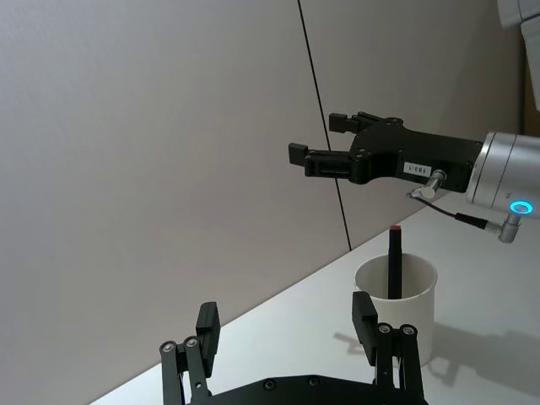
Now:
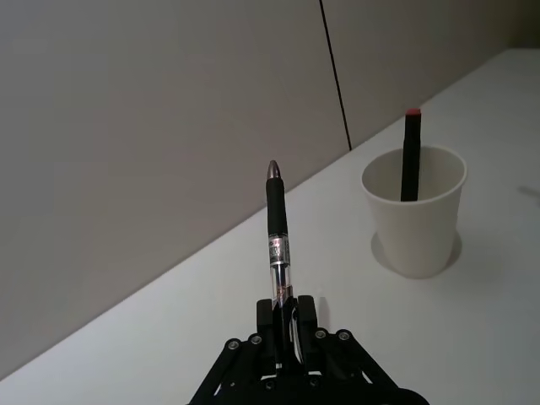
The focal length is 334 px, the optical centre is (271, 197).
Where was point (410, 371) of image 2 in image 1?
out of view
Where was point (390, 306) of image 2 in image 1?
out of view
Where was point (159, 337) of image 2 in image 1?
out of view
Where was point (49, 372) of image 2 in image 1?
out of view
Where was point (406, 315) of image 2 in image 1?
out of view
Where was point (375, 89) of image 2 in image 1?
[371, 202]
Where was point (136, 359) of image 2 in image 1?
out of view
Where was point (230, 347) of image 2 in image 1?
on the gripper
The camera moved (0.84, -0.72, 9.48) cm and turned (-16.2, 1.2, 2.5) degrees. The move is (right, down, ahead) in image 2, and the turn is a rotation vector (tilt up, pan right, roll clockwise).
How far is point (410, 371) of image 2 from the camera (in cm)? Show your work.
In image 1: out of view, so can't triangulate
Estimated depth: about 26.0 cm
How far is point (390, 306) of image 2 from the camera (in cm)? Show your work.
In image 1: out of view, so can't triangulate
Estimated depth: about 30.1 cm
